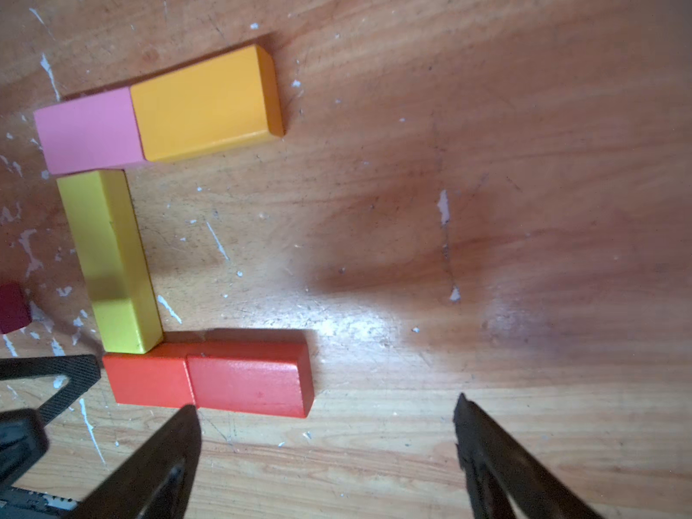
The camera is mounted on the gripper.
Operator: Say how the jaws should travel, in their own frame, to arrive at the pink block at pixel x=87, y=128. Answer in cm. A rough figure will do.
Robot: Left 12 cm, up 8 cm and forward 9 cm
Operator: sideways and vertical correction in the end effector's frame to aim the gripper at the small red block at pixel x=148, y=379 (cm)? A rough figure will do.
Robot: Left 10 cm and down 4 cm
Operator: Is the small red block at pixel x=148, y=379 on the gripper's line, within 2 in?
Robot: No
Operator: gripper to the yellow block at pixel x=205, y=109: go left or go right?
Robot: Left
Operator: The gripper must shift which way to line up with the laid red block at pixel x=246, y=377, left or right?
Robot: Left
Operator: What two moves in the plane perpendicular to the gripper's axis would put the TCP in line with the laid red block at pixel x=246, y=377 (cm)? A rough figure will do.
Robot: Left 4 cm and down 3 cm
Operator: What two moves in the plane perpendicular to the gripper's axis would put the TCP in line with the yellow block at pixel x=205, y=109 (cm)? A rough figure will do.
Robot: Left 5 cm and up 8 cm
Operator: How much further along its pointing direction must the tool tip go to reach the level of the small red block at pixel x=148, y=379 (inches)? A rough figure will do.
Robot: 2 in
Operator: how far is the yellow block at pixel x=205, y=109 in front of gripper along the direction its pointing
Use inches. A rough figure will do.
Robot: 3 in
